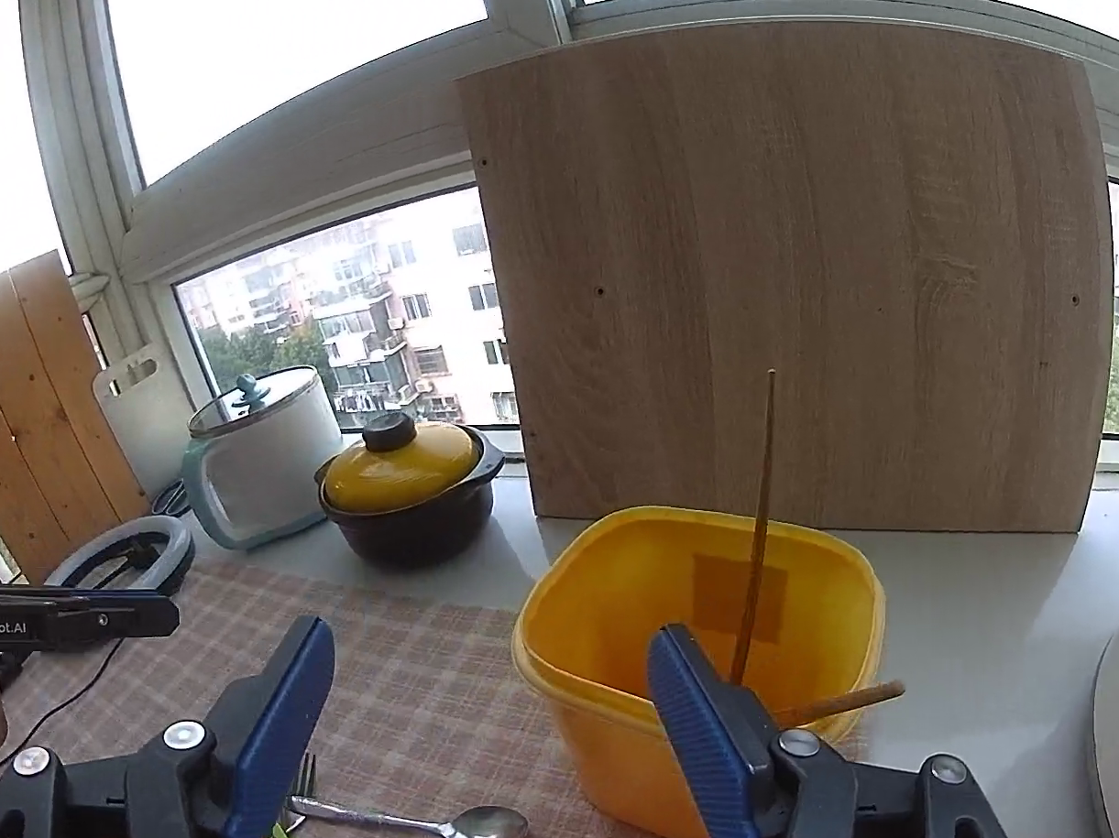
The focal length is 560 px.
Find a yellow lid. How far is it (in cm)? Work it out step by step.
Pixel: (400, 464)
Edge pixels: (325, 497), (462, 428)
Apparent span = sqrt((462 - 325)^2 + (497 - 428)^2) = 153 px
Physical span: about 14.3 cm
Distance from the camera = focal length * physical span / apparent span = 560 * 14.3 / 153 = 52.3 cm
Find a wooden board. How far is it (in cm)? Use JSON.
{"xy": [874, 212], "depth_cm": 29.9}
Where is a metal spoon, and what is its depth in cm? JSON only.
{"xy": [482, 832], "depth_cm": 25.9}
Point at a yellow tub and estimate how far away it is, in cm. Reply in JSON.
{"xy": [645, 568], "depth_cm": 27.8}
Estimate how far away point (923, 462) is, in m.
0.353
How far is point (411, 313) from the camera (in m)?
0.648
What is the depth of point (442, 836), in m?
0.275
